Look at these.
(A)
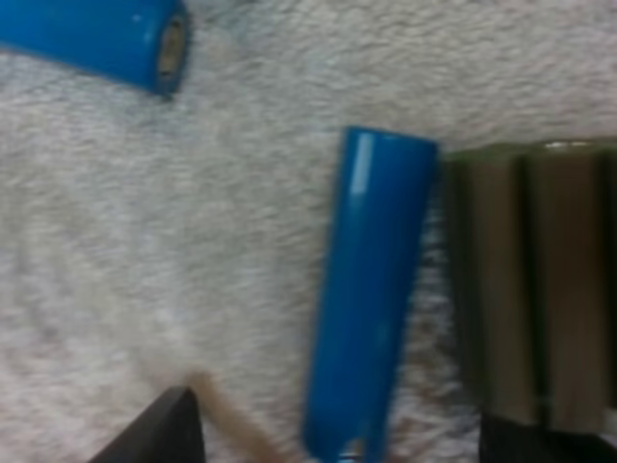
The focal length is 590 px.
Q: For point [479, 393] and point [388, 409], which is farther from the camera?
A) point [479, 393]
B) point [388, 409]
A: B
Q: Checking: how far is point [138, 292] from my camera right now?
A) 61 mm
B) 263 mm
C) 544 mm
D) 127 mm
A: D
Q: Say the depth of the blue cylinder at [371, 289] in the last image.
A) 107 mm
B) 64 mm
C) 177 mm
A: A
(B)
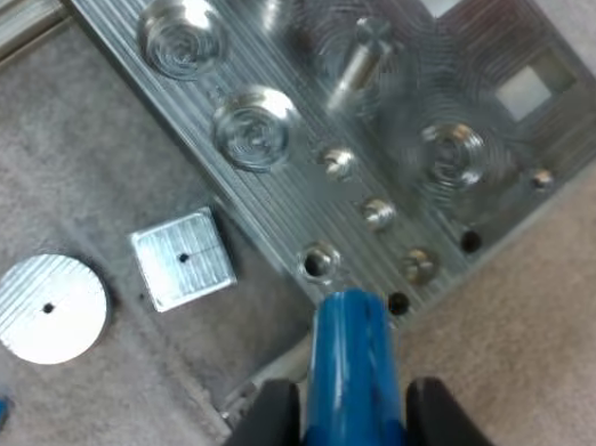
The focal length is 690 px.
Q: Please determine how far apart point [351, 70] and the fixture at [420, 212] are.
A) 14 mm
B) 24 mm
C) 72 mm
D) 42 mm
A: C
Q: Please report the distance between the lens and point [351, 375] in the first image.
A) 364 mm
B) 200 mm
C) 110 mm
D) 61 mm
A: C
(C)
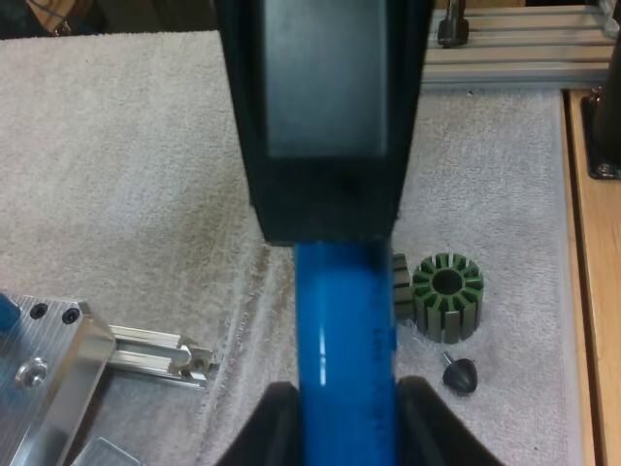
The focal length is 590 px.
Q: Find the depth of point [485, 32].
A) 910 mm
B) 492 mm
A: B
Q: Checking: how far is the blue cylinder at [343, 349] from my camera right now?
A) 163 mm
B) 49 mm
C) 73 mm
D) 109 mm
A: D
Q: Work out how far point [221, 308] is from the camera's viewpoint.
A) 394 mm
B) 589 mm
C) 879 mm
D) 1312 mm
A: A
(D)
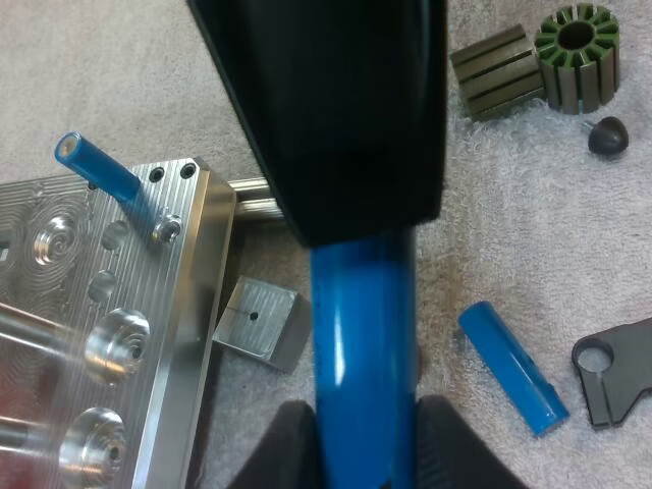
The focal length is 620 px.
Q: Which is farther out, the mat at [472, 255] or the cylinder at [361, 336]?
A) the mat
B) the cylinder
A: A
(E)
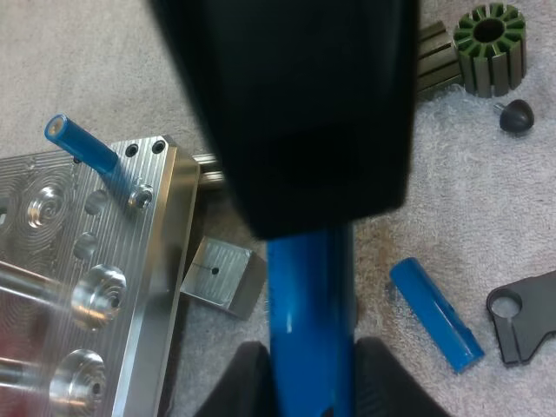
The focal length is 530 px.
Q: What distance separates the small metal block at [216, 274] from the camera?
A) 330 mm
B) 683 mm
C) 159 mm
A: A
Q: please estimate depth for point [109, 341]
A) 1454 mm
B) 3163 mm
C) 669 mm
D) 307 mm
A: D
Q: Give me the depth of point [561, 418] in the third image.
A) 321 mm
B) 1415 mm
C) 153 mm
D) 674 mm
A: A
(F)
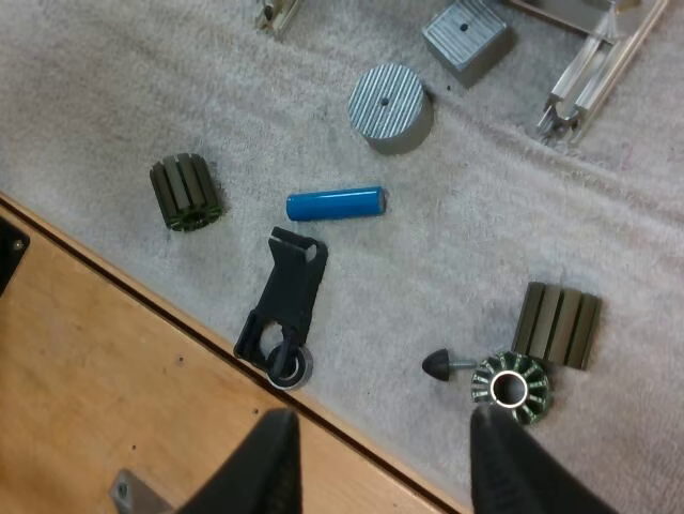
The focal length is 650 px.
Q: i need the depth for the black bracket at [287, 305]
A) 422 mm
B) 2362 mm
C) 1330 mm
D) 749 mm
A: A
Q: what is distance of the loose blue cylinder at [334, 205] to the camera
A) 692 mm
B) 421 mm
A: B
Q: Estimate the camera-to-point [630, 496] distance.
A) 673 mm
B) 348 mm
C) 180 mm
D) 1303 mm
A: B
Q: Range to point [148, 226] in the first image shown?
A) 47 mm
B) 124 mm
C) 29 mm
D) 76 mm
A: B
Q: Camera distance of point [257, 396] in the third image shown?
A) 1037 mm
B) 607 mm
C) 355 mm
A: C
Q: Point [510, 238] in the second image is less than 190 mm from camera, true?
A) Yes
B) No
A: B
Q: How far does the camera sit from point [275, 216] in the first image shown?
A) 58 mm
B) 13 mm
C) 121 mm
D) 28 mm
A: C
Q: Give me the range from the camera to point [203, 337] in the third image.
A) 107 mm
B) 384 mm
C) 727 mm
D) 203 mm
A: B
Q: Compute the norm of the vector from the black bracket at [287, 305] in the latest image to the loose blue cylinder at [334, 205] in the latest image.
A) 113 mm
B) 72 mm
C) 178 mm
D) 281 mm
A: B
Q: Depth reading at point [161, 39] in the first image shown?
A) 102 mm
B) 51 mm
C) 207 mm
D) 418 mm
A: A
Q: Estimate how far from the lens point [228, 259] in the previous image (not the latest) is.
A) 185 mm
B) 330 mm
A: B
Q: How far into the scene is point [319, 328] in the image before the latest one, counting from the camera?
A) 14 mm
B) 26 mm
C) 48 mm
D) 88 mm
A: D
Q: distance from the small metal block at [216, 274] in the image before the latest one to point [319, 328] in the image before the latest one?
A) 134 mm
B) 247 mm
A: B
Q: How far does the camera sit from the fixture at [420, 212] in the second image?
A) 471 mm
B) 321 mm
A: B
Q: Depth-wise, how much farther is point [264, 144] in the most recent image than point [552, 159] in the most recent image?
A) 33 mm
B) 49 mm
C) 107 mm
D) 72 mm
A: D
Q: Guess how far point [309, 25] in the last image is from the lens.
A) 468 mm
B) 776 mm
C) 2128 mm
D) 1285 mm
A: A
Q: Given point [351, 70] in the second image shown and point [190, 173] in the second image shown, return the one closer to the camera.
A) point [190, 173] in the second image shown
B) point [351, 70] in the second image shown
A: B
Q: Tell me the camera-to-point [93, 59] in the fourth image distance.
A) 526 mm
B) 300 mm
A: A
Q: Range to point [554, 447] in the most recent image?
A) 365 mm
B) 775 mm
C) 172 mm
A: A
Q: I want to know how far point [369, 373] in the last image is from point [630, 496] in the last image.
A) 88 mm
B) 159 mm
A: B
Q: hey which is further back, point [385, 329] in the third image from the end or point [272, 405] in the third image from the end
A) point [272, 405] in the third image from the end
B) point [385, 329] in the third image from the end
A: A
